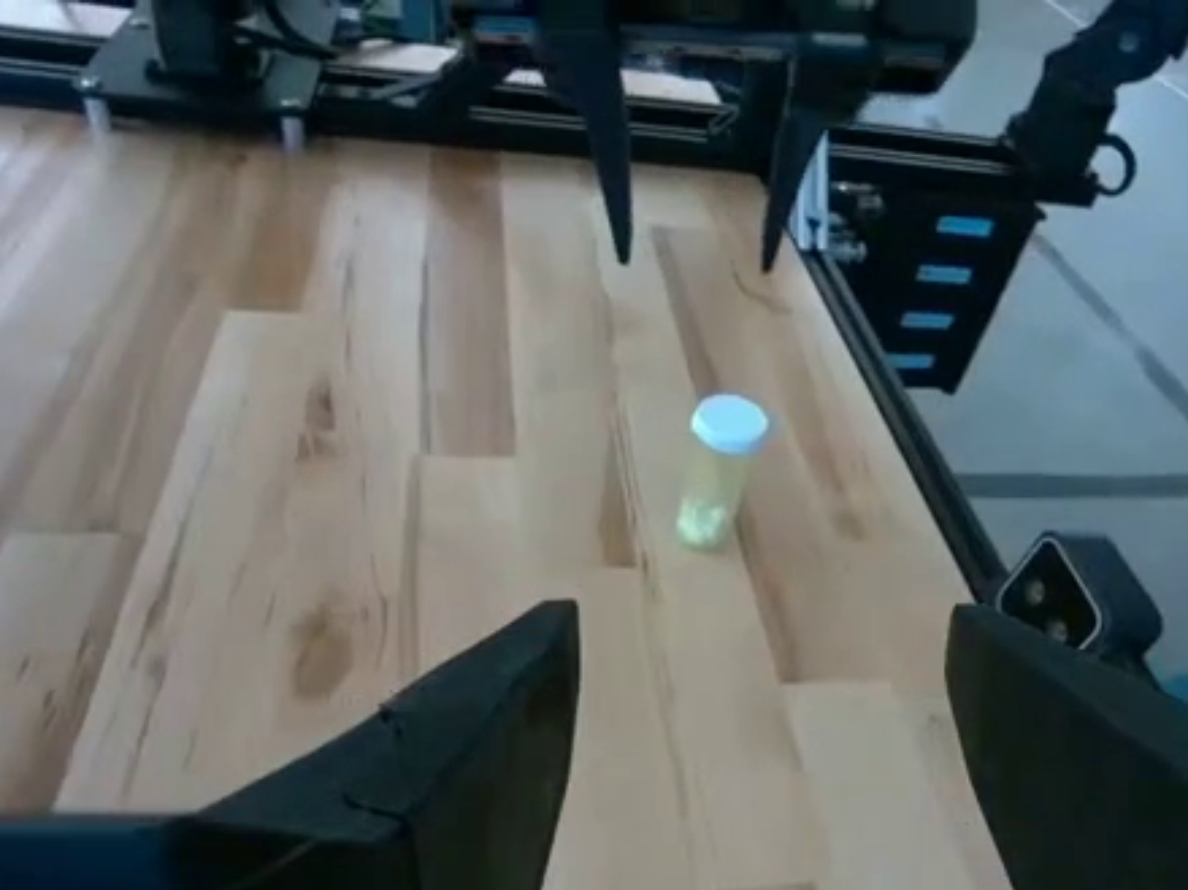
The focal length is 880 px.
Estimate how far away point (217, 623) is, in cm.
29.4
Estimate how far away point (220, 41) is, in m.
0.522
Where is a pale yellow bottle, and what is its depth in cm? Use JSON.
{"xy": [729, 420], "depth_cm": 33.1}
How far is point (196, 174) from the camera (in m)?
0.501
